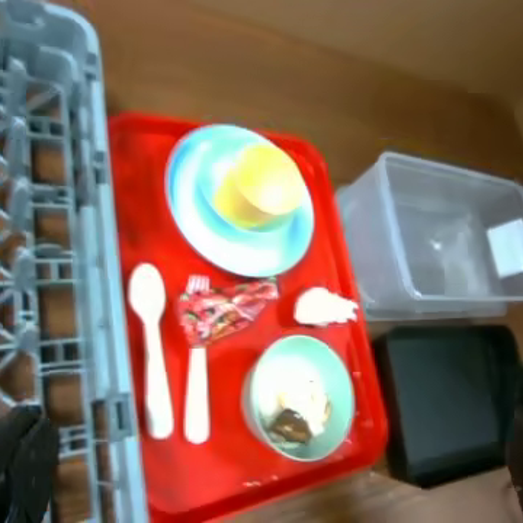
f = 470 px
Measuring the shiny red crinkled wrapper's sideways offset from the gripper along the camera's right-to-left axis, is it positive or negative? positive
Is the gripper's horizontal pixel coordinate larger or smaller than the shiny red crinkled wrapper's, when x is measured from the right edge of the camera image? smaller
